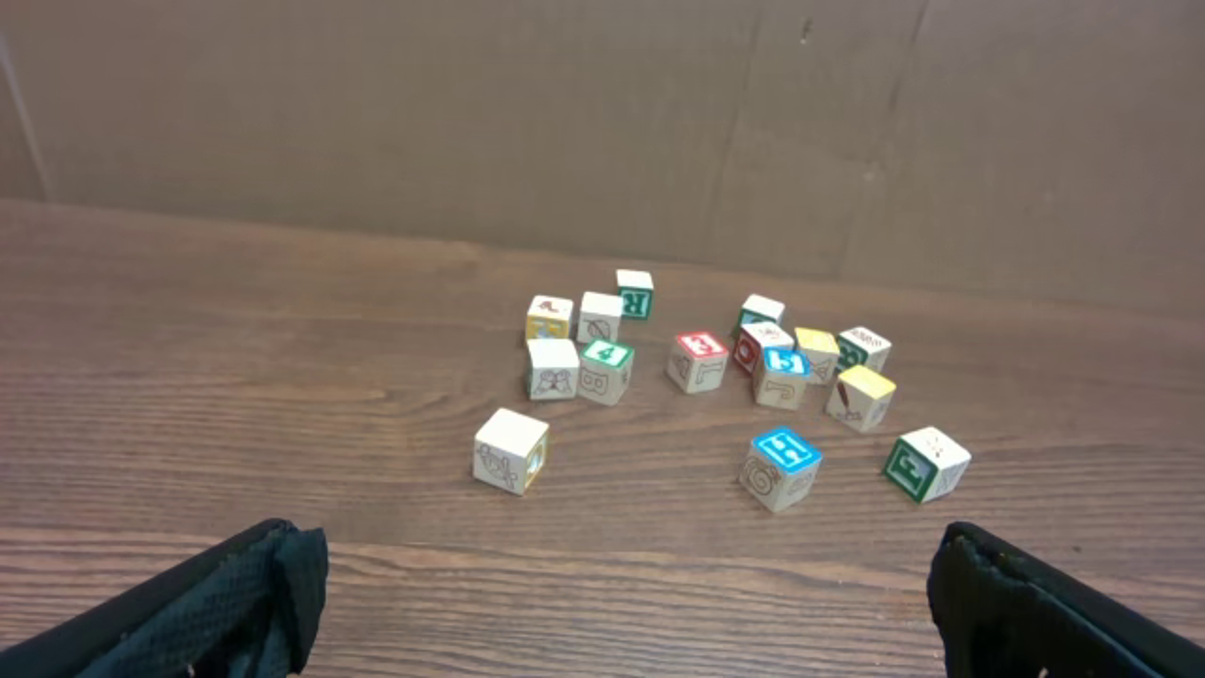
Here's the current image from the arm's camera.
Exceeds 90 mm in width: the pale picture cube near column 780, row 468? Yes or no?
No.
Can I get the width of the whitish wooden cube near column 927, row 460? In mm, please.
40
